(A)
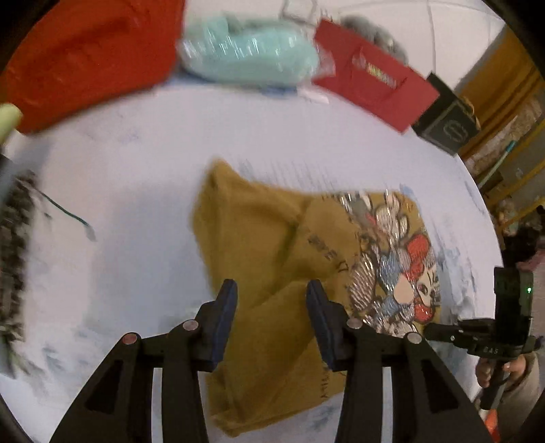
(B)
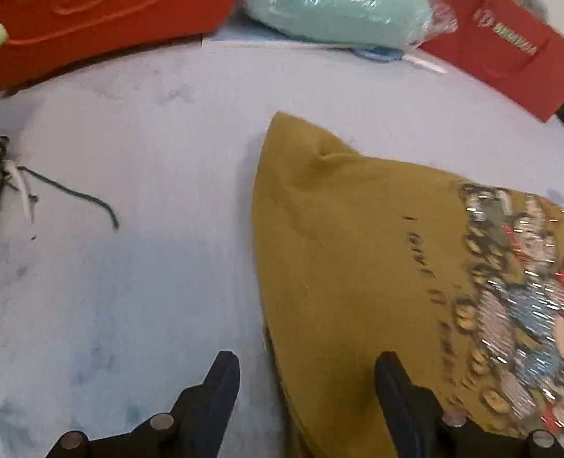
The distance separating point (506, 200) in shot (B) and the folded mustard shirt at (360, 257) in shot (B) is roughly 13.2 centimeters.
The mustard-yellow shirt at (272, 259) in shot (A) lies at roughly 16.6 centimeters from the camera.
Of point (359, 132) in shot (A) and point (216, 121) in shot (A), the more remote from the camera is point (359, 132) in shot (A).
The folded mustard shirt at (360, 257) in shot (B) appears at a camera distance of 15.5 centimeters.
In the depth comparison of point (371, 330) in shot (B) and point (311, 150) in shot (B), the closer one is point (371, 330) in shot (B).
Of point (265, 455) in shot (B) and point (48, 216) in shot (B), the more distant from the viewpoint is point (48, 216) in shot (B).
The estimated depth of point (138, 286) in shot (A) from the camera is 14.4 centimeters.
